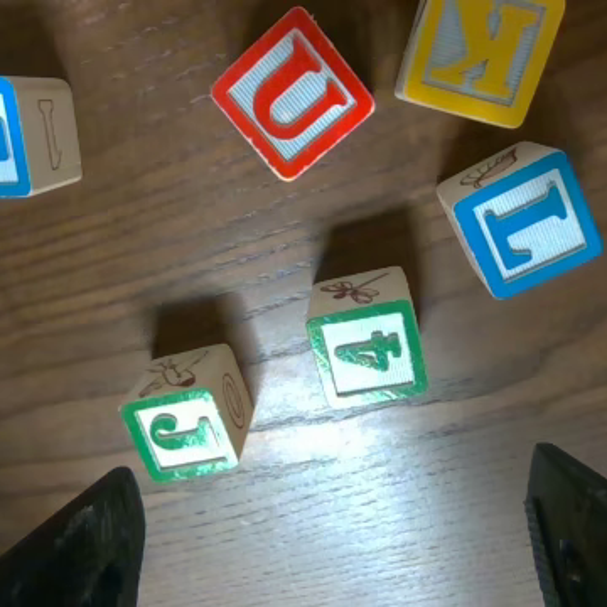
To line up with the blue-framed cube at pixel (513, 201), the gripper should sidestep right.
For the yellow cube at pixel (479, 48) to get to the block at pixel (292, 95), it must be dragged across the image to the left.
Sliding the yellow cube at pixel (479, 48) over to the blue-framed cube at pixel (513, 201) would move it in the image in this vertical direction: down.
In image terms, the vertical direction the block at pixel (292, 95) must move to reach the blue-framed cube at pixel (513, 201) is down.
